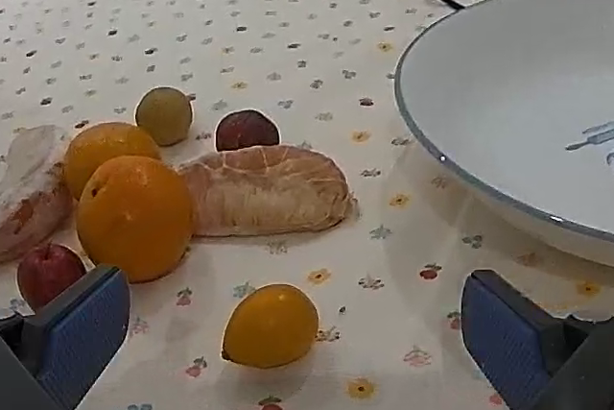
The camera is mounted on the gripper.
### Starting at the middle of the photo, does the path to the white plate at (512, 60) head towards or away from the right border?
towards

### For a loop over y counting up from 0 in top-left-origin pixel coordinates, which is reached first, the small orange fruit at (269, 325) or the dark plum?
the dark plum

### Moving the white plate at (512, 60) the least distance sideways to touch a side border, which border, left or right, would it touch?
right

